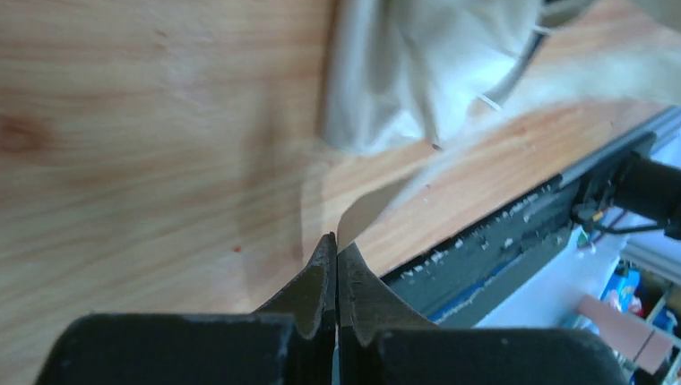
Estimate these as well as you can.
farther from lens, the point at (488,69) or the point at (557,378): point at (488,69)
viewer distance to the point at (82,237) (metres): 0.108
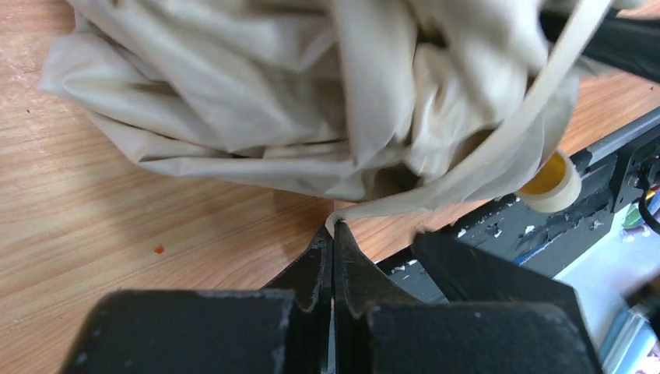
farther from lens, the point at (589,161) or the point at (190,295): point at (589,161)
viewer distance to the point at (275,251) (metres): 0.143
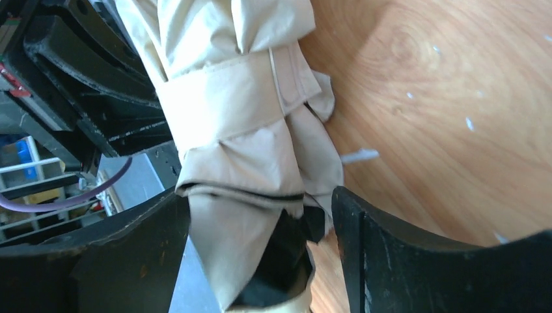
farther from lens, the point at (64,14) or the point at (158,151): point at (158,151)
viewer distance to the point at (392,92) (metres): 0.122
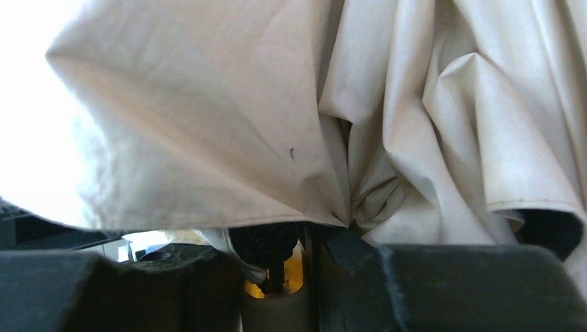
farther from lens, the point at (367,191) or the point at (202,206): point at (367,191)
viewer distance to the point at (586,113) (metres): 0.070
